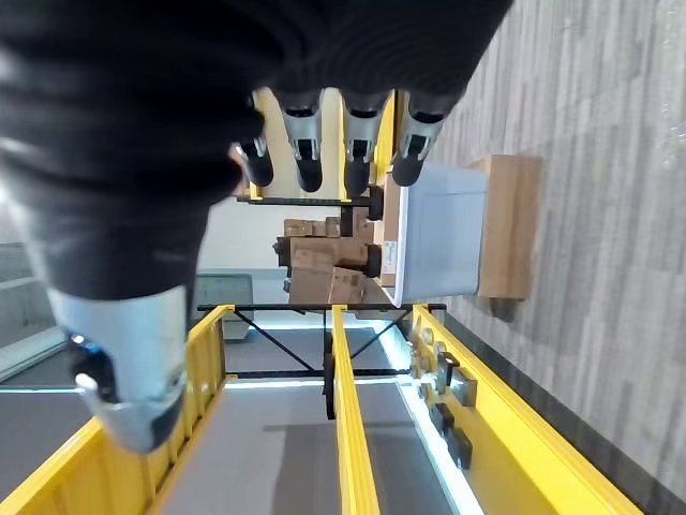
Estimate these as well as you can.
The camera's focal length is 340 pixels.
Operator: What's the range from the camera to the spot at (94,344)?
Robot: 4 inches
Operator: What distance is the spot at (68,197) from the camera at?
Robot: 3 inches
Operator: Depth reading at the spot at (170,282)?
Robot: 3 inches
Operator: Does the spot at (80,153) appear deeper in the image than the spot at (130,392)?
Robot: No
Operator: Looking at this photo, what's the depth of the spot at (409,142)?
Robot: 7 inches
Operator: Let me check the distance from the spot at (68,197) to the spot at (170,282).
Robot: 1 inch
